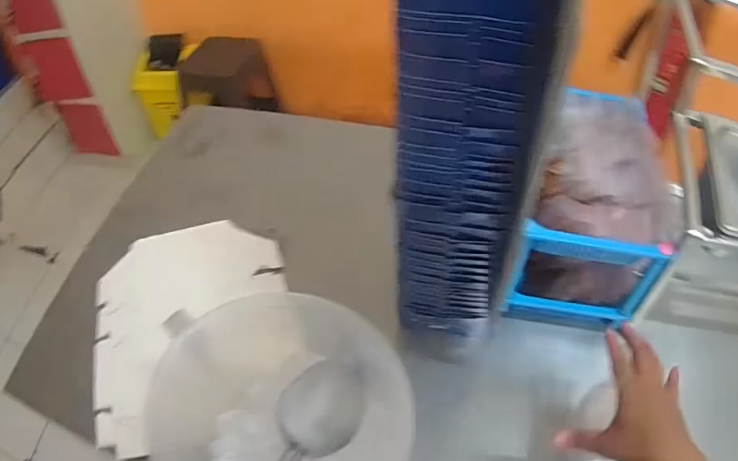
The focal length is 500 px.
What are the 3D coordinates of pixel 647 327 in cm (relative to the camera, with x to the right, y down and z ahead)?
(41.5, 14.5, 65.3)

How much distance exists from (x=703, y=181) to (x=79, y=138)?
86.35 inches

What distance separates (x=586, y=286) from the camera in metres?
0.65

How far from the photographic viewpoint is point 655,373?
1.312 feet

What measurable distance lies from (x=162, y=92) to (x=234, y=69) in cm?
29.6

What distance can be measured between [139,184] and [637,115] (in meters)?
0.85

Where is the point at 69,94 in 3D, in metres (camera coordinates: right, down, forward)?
(-1.243, -0.564, 1.760)

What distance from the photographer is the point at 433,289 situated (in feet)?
1.90

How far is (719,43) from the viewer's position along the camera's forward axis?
3.688 ft

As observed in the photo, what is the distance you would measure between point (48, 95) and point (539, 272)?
205.4cm

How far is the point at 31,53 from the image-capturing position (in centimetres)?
163.1

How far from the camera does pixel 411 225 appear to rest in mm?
490

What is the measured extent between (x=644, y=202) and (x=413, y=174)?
1.108 ft

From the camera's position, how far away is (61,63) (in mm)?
1624

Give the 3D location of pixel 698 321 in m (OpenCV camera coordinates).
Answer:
(0.496, 0.137, 0.625)

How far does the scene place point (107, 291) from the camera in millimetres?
706

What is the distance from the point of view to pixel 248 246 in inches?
29.33
